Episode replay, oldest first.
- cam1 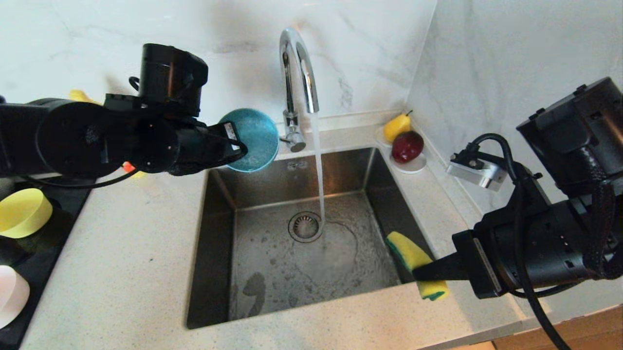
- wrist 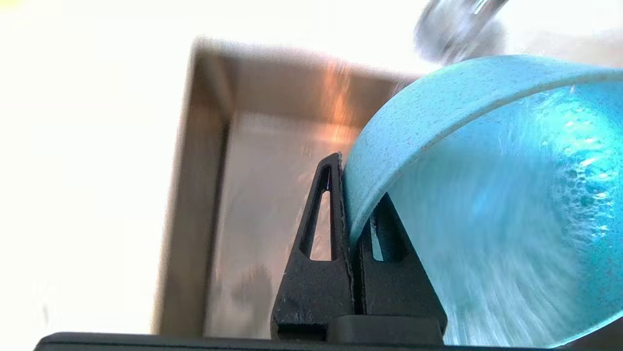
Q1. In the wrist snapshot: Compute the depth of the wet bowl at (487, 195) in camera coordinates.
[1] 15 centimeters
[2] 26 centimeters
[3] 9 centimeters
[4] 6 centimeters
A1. [1]

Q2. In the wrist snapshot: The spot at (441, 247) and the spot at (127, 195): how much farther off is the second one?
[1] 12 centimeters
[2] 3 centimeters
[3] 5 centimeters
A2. [1]

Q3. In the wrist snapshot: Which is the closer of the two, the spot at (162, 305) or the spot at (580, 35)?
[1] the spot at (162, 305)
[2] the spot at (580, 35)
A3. [1]

